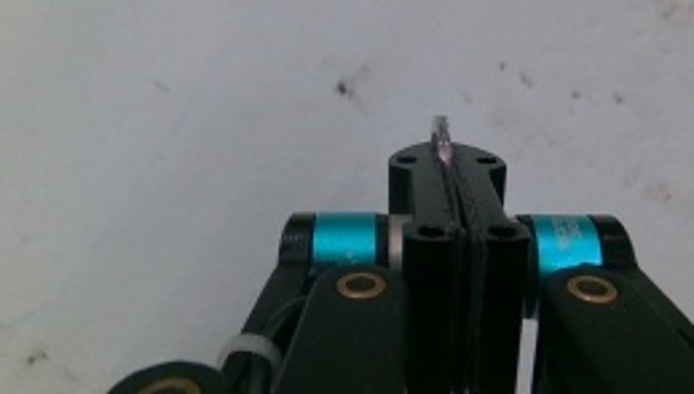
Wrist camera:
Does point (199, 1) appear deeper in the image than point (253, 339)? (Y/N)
Y

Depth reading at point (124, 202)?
6.9 in

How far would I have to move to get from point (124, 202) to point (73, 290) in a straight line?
1.1 in

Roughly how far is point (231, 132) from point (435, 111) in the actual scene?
2.5 in

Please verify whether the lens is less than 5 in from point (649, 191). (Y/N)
N

